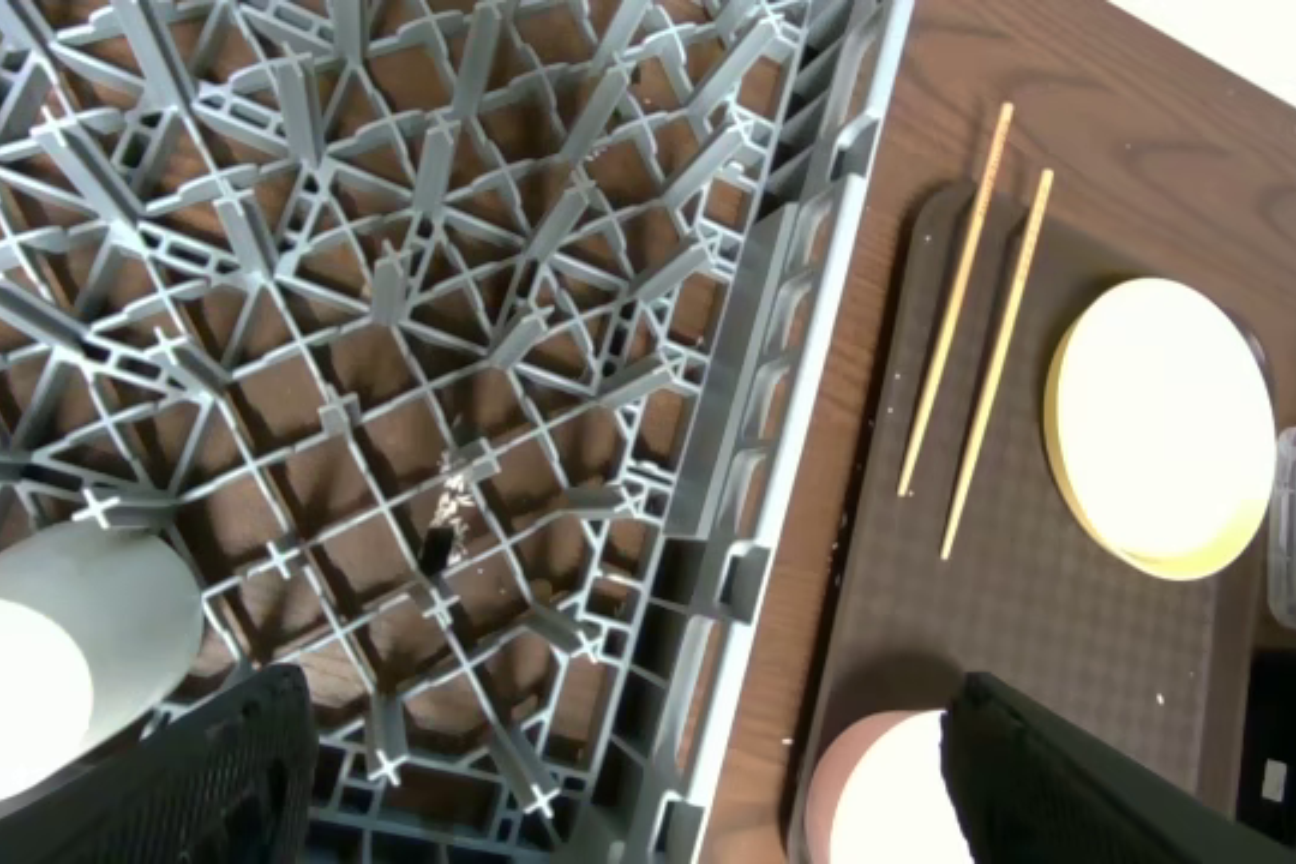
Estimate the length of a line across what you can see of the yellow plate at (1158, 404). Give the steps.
Real size ≈ 18.4 cm
Opposite edges: (1159, 279), (1159, 577)
Apparent size = 577 − 279 = 298 px
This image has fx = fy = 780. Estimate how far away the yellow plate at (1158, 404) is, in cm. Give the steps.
Distance = focal length × real size ÷ apparent size = 780 × 18.4 ÷ 298 = 48.2 cm
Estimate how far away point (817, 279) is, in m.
0.316
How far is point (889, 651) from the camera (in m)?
0.416
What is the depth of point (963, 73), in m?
0.477
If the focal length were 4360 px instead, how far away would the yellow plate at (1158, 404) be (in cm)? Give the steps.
Distance = focal length × real size ÷ apparent size = 4360 × 18.4 ÷ 298 = 269.2 cm
